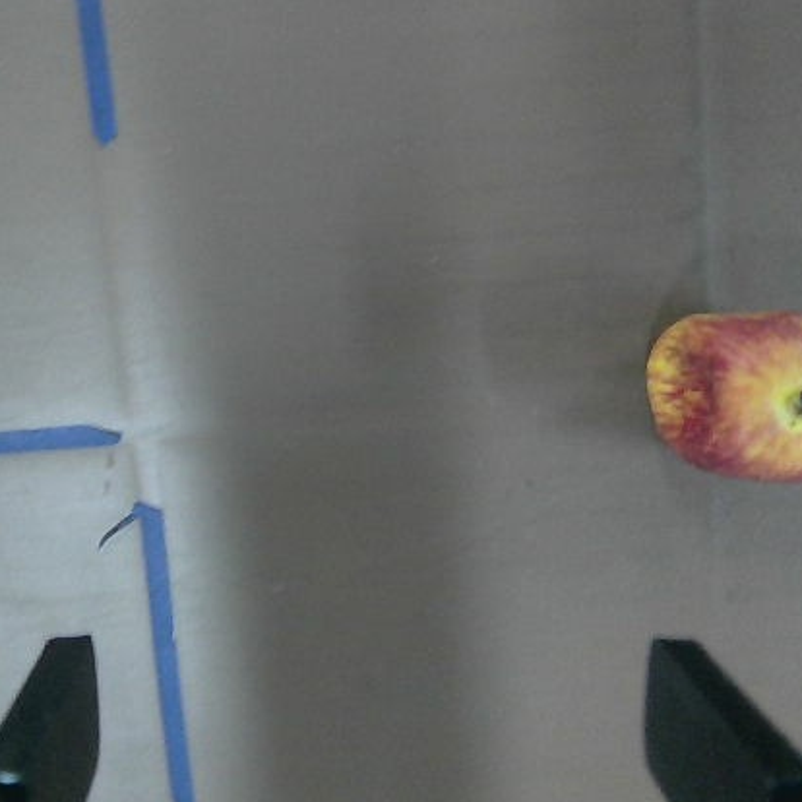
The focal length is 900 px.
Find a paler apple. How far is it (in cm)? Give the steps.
Position in the image: (762, 396)
Opposite edges: (761, 312), (761, 479)
Span in pixels = 479 − 312 = 167 px
Real span ≈ 6.0 cm
Depth = focal length × real span / span in pixels = 900 × 6.0 / 167 = 32.3 cm
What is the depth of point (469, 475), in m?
0.380
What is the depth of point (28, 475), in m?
0.382
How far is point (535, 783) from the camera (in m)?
0.397
